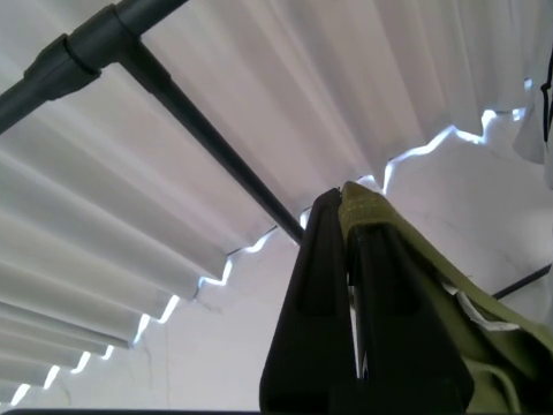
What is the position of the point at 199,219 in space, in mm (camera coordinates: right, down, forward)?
(-281, 46, 1434)

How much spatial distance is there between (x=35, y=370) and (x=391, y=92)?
196.1 centimetres

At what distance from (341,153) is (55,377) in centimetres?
168.7

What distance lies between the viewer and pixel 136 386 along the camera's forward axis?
1564mm

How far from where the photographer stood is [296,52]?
1067 millimetres

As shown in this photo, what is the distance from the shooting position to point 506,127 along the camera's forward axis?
1301mm

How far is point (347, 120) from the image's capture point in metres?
1.264

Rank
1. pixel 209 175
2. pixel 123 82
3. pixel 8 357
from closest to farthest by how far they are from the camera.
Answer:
1. pixel 123 82
2. pixel 209 175
3. pixel 8 357

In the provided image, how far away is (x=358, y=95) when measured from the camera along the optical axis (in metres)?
1.219

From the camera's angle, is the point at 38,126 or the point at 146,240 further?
the point at 146,240

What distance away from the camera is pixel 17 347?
5.391 ft

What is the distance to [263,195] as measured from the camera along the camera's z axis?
43.8 centimetres

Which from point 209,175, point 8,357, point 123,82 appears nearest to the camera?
point 123,82

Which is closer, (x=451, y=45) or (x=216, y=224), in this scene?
(x=451, y=45)

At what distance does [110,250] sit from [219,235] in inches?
15.48

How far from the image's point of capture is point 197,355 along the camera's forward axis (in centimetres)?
148.7

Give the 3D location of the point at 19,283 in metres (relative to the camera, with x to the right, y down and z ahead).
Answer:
(-0.873, 0.258, 1.346)

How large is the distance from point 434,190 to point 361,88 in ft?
1.512

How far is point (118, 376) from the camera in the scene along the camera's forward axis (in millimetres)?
1645

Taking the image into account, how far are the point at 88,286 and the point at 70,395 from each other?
638 mm

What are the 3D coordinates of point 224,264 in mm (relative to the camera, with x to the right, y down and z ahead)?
(-219, 247, 1640)

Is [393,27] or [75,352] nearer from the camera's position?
[393,27]

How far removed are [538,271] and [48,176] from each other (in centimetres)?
142.1
